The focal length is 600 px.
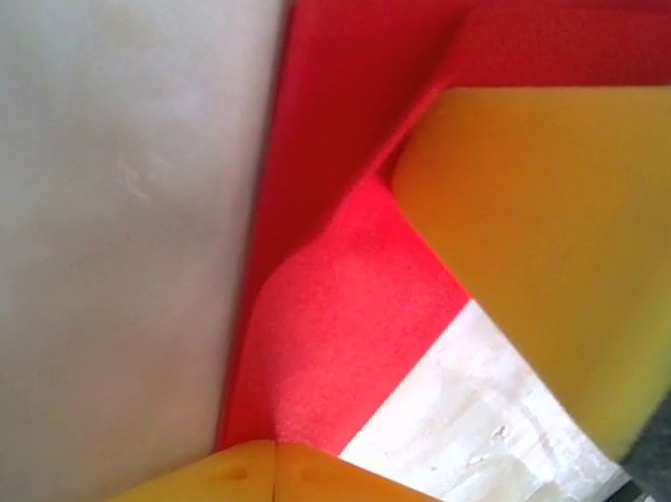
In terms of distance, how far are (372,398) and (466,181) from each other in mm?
51

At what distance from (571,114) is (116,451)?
0.064m

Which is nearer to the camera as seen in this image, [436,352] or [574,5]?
[574,5]

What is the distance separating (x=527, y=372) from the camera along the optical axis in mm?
159

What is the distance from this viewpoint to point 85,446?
68 mm

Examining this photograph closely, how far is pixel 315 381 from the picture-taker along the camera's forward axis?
92mm

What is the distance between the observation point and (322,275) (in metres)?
0.081

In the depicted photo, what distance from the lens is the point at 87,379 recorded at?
6.3 cm

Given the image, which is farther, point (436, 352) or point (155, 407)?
point (436, 352)

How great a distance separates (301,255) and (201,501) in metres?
0.032

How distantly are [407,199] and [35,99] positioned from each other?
0.047m

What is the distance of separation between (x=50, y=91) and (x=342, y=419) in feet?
0.246

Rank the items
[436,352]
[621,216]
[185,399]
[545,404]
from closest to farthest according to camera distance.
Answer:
1. [621,216]
2. [185,399]
3. [436,352]
4. [545,404]

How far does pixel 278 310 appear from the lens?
78mm

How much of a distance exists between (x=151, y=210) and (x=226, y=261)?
0.013 metres

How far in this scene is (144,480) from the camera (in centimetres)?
7.8

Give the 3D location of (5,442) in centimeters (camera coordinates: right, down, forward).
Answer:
(-3.5, 2.1, 6.0)

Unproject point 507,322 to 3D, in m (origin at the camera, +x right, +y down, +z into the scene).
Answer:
(0.017, 0.007, 0.063)

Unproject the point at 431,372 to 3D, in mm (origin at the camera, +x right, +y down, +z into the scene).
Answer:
(19, 24, 120)

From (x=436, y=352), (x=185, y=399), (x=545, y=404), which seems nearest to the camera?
(x=185, y=399)

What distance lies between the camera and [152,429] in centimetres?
7.4

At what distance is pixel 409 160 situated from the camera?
0.078 m

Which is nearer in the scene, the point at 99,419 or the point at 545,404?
the point at 99,419
